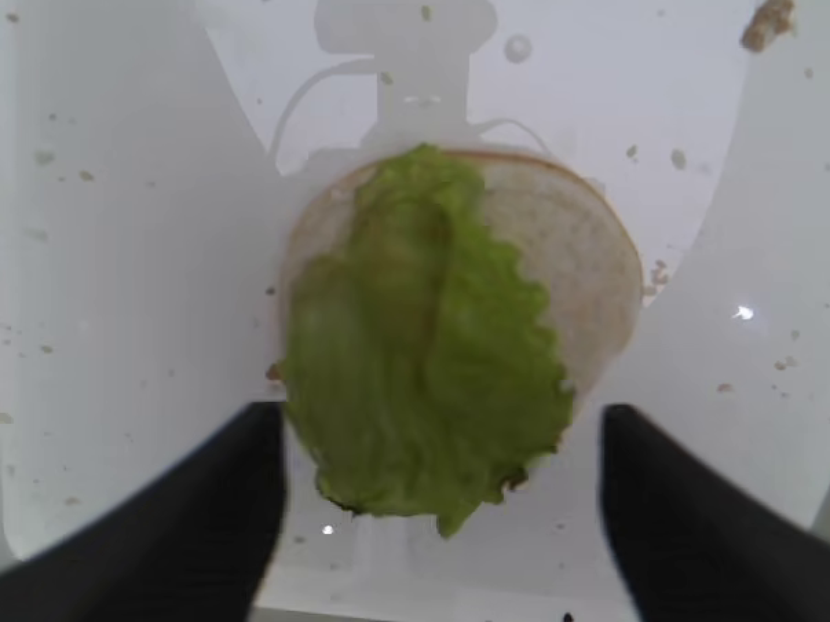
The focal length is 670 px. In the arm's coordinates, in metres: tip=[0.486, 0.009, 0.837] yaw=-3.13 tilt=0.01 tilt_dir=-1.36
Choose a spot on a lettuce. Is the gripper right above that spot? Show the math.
Lettuce: at (420, 361)
Spot straight below the gripper: (443, 420)
Offset right in the image ≈ -0.005 m
Offset up in the image ≈ 0.012 m
Image right, in the arm's axes = (cos(yaw), sin(yaw)) = (cos(-3.13), sin(-3.13)) = (-1.000, -0.012)
Image up, in the arm's axes = (-sin(yaw), cos(yaw)) = (0.012, -1.000)
Move = offset right · image right + offset up · image up = -0.005 · (-1.000, -0.012) + 0.012 · (0.012, -1.000) = (0.005, -0.012) m
New position = tip + move = (0.486, 0.009) + (0.005, -0.012) = (0.491, -0.003) m
Length of the move = √(0.005² + (-0.012)²) = 0.013 m
Lined up (within 0.02 m)? 0.013 < 0.02, so yes
